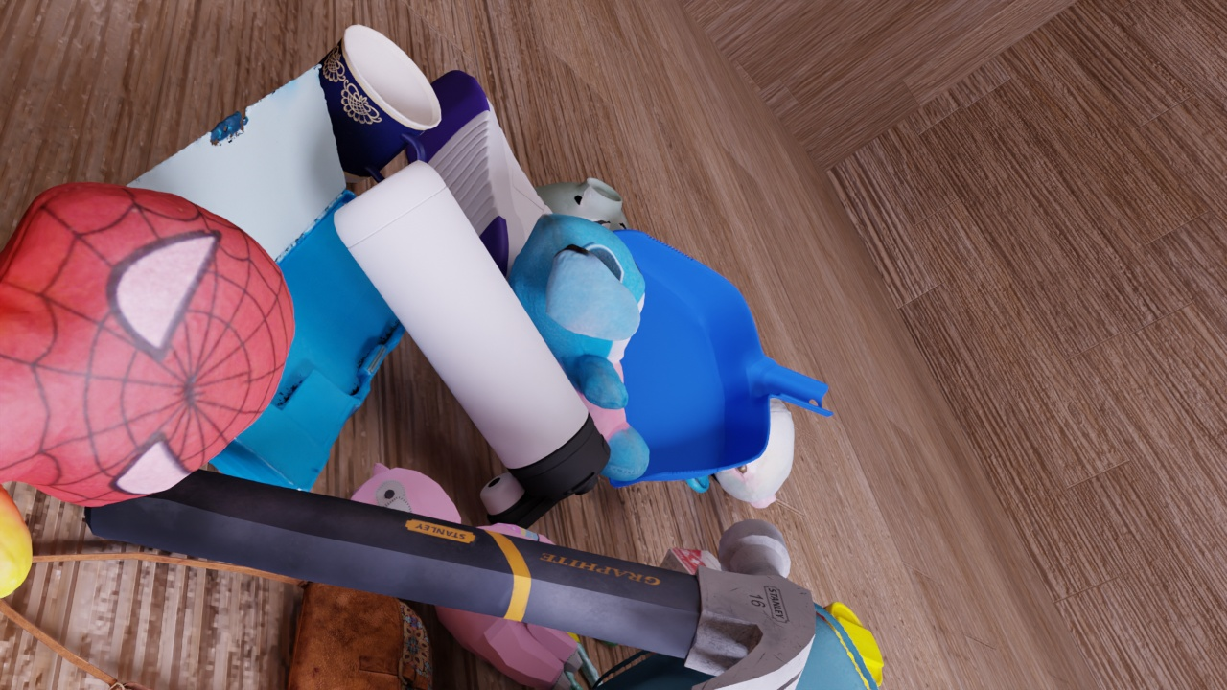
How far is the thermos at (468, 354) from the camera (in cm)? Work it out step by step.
Edges: (379, 182), (558, 503)
True span across the line of sight ~ 22.7 cm
Apparent span = sqrt((558 - 379)**2 + (503 - 182)**2) = 368 px
Focal length ~ 880 px
Distance = focal length * true span / apparent span = 880 * 22.7 / 368 = 54.3 cm
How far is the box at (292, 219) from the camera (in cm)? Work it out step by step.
Edges: (211, 129), (314, 485)
True span across the line of sight ~ 21.3 cm
Apparent span = sqrt((314 - 211)**2 + (485 - 129)**2) = 371 px
Distance = focal length * true span / apparent span = 880 * 21.3 / 371 = 50.5 cm
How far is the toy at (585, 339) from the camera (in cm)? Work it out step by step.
Edges: (534, 224), (649, 462)
True span across the line of sight ~ 19.7 cm
Apparent span = sqrt((649 - 534)**2 + (462 - 224)**2) = 264 px
Distance = focal length * true span / apparent span = 880 * 19.7 / 264 = 65.7 cm
